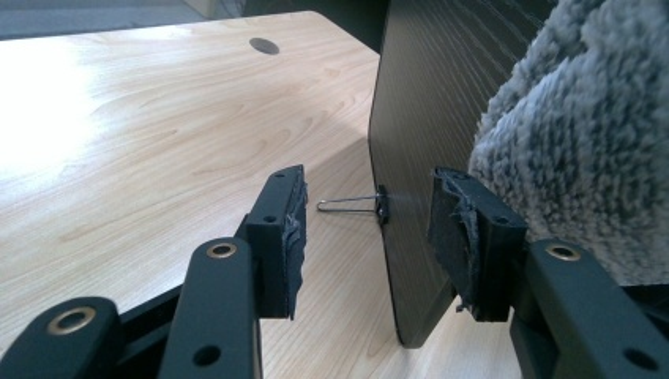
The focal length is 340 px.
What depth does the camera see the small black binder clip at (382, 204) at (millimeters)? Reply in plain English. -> Measured from the camera, the small black binder clip at (382, 204) is 368 millimetres away.
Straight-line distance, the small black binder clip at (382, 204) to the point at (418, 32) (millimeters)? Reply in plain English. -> The vector from the small black binder clip at (382, 204) to the point at (418, 32) has a length of 171 millimetres.
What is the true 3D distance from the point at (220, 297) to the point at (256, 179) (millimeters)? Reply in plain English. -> The estimated distance from the point at (256, 179) to the point at (220, 297) is 301 millimetres.
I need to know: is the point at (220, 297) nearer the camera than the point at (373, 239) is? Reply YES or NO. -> YES
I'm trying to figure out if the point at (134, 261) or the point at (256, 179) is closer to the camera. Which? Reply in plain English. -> In the comparison between the point at (134, 261) and the point at (256, 179), the closer to the camera is the point at (134, 261).
